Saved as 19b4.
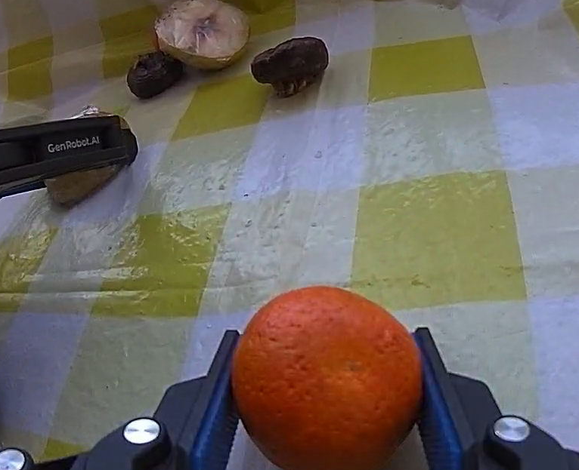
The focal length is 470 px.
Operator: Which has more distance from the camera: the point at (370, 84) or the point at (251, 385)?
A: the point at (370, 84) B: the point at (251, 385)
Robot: A
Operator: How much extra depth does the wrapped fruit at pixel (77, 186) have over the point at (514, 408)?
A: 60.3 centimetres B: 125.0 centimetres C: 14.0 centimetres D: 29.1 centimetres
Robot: C
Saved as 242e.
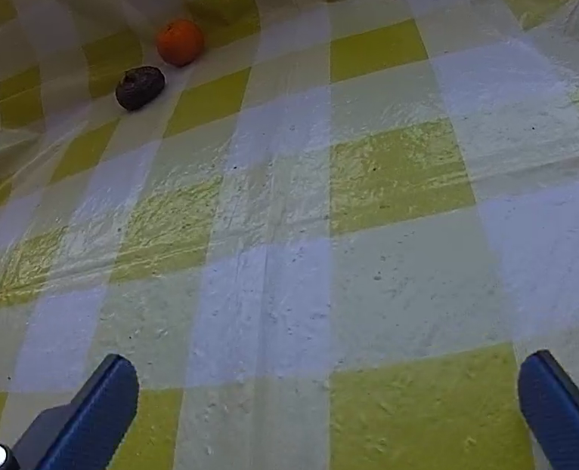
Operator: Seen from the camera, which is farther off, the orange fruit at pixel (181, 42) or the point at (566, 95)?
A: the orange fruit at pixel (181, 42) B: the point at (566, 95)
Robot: A
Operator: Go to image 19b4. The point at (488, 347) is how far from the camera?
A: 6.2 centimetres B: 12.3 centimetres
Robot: B
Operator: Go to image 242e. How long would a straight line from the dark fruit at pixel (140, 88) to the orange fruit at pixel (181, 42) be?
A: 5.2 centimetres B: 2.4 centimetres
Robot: A
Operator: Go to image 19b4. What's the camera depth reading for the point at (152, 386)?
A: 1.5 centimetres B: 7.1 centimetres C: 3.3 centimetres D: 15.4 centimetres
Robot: D
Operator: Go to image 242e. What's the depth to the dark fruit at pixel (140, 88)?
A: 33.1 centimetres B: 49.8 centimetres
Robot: A
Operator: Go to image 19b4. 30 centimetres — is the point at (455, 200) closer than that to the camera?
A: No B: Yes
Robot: B
